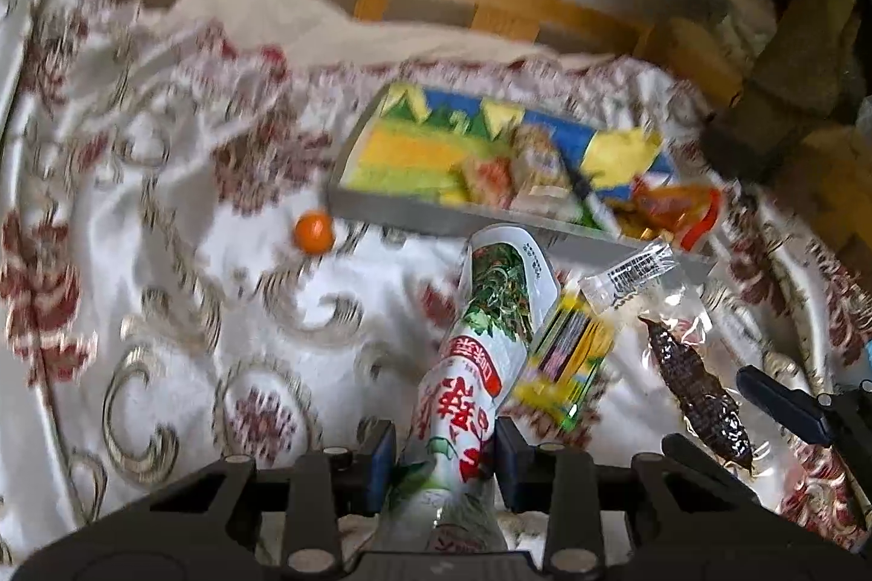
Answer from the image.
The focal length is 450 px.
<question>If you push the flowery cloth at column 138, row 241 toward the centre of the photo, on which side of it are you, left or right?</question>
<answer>left</answer>
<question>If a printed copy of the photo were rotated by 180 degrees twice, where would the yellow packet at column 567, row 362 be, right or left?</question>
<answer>right</answer>
